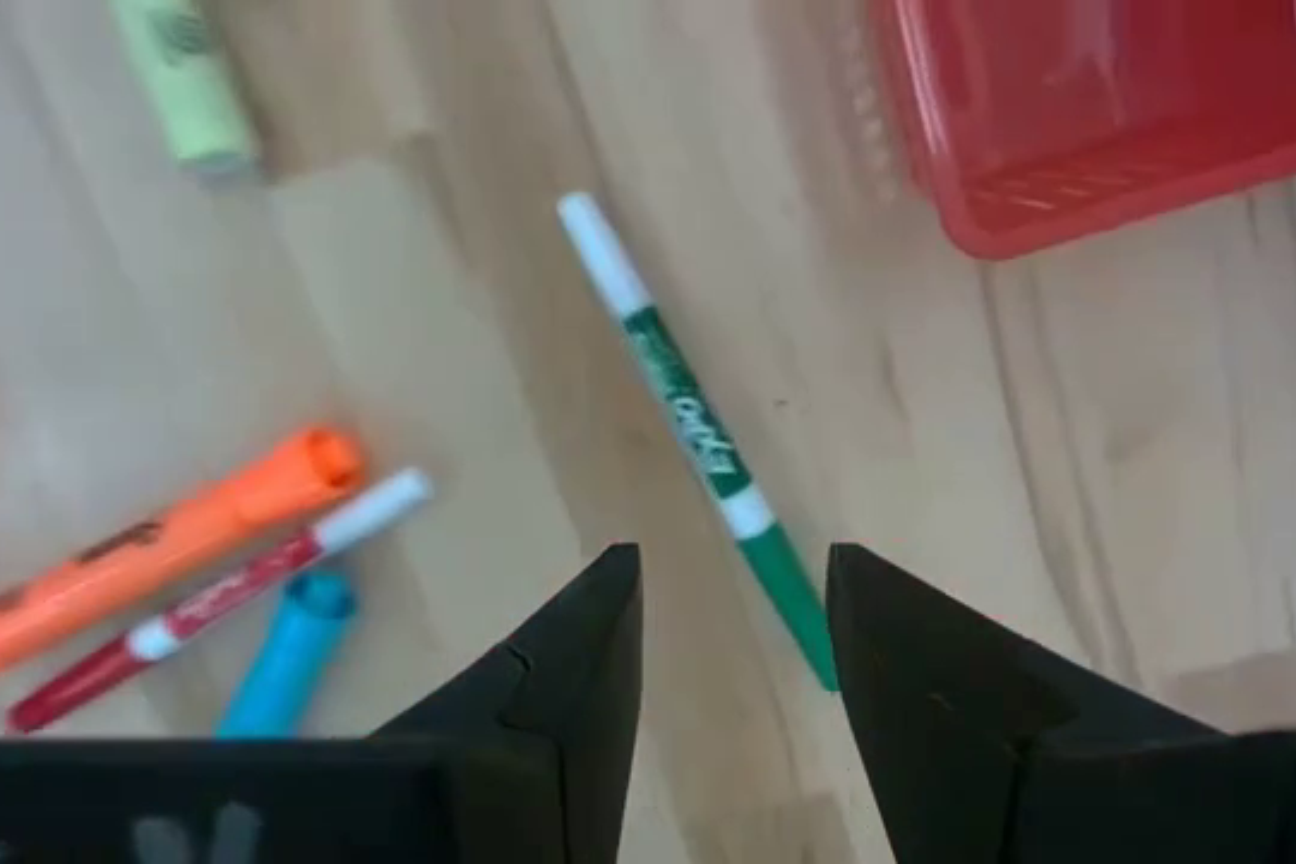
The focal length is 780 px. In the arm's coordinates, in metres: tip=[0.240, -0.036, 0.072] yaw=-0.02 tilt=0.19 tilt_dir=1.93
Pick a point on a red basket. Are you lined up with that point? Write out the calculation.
Red basket: pixel (1098, 111)
Going straight down, the gripper lands at: (728, 457)
Error right in the image ≈ 0.081 m
Error up in the image ≈ 0.080 m
Image right, in the arm's axes = (cos(yaw), sin(yaw)) = (cos(-0.02), sin(-0.02)) = (1.000, -0.020)
Image up, in the arm's axes = (-sin(yaw), cos(yaw)) = (0.020, 1.000)
Move = error right × image right + error up × image up = 0.081 × (1.000, -0.020) + 0.080 × (0.020, 1.000) = (0.083, 0.078) m
Goal = tip + move = (0.240, -0.036) + (0.083, 0.078) = (0.323, 0.042) m
Length of the move = √(0.083² + 0.078²) = 0.114 m
Lined up (within 0.02 m)? 0.114 ≥ 0.02, so no
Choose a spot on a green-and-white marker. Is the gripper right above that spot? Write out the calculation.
Green-and-white marker: pixel (766, 550)
Going straight down, the gripper lands at: (728, 457)
Error right in the image ≈ 0.009 m
Error up in the image ≈ -0.023 m
Image right, in the arm's axes = (cos(yaw), sin(yaw)) = (cos(-0.02), sin(-0.02)) = (1.000, -0.020)
Image up, in the arm's axes = (-sin(yaw), cos(yaw)) = (0.020, 1.000)
Move = error right × image right + error up × image up = 0.009 × (1.000, -0.020) + (-0.023) × (0.020, 1.000) = (0.009, -0.023) m
Goal = tip + move = (0.240, -0.036) + (0.009, -0.023) = (0.249, -0.059) m
Length of the move = √(0.009² + (-0.023)²) = 0.025 m
Lined up (within 0.02 m)? 0.025 ≥ 0.02, so no
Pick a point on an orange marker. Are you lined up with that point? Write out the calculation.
Orange marker: pixel (308, 471)
Going straight down, the gripper lands at: (728, 457)
Error right in the image ≈ -0.100 m
Error up in the image ≈ -0.004 m
Image right, in the arm's axes = (cos(yaw), sin(yaw)) = (cos(-0.02), sin(-0.02)) = (1.000, -0.020)
Image up, in the arm's axes = (-sin(yaw), cos(yaw)) = (0.020, 1.000)
Move = error right × image right + error up × image up = -0.100 × (1.000, -0.020) + (-0.004) × (0.020, 1.000) = (-0.100, -0.002) m
Goal = tip + move = (0.240, -0.036) + (-0.100, -0.002) = (0.140, -0.038) m
Length of the move = √((-0.100)² + (-0.002)²) = 0.100 m
Lined up (within 0.02 m)? 0.100 ≥ 0.02, so no
